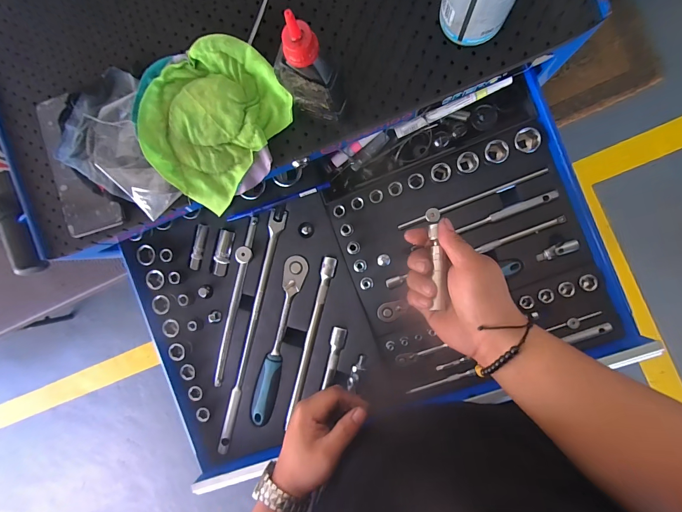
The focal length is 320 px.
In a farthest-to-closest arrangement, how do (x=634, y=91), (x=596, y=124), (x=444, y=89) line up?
(x=596, y=124) > (x=634, y=91) > (x=444, y=89)

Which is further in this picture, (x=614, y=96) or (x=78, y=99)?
(x=614, y=96)

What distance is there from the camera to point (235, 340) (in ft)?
1.525

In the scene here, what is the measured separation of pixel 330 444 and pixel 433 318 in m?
0.172

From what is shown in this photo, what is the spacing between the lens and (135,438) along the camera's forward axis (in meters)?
1.547

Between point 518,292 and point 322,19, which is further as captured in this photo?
point 518,292

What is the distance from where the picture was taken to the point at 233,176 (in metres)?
0.364

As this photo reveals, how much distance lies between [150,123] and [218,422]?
0.408 meters

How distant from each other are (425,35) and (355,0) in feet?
0.277

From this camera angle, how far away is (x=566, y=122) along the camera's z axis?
117.9cm

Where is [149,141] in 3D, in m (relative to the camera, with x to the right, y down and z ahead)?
(-0.208, -0.124, 0.351)

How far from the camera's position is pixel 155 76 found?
0.347 metres

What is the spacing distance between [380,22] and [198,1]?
207 millimetres

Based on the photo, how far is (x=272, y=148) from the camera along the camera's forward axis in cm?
35.9

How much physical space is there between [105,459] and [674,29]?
3301 millimetres

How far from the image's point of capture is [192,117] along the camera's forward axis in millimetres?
350

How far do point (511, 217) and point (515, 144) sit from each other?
3.50 inches

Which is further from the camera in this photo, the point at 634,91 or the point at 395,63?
the point at 634,91

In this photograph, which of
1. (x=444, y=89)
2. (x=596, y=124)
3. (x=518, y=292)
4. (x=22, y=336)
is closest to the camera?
(x=444, y=89)

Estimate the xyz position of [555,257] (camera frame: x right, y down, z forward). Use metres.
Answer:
(0.268, 0.001, 0.403)

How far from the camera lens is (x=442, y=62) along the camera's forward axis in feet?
1.107

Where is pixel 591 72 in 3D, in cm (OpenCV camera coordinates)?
(92.7, -67.6, 119.6)

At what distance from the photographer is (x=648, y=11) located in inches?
52.87
